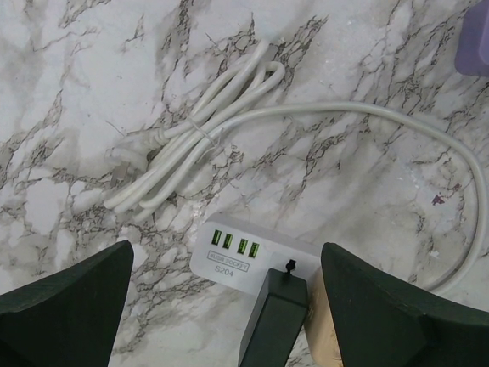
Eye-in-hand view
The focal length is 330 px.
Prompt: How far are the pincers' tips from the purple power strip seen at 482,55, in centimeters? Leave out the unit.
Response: 22.2

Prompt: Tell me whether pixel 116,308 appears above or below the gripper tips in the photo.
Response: below

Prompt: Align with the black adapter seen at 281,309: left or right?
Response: right

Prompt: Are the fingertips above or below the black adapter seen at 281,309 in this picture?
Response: above

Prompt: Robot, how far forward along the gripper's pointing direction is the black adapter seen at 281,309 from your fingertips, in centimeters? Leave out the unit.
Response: 1.0

